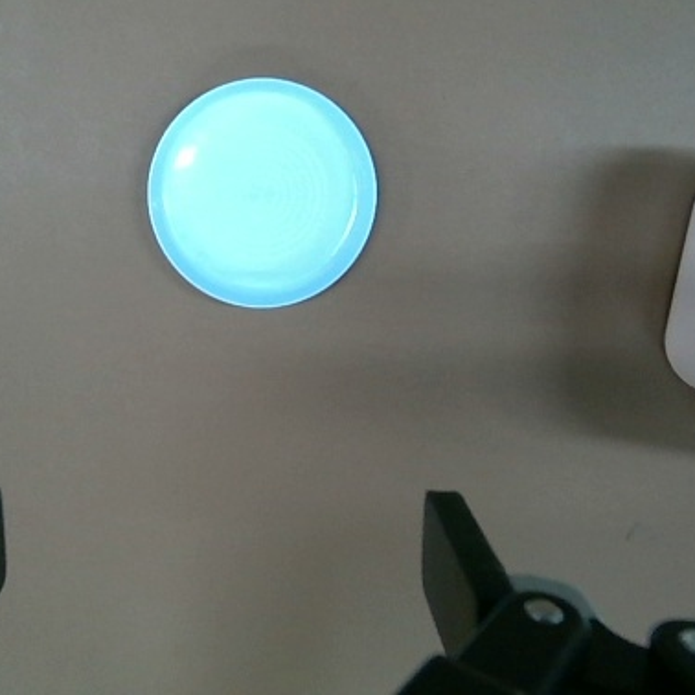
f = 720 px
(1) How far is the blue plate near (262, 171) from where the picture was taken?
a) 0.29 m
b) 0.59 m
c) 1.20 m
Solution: b
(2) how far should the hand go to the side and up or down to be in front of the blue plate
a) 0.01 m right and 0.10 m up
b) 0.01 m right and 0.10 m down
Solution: a
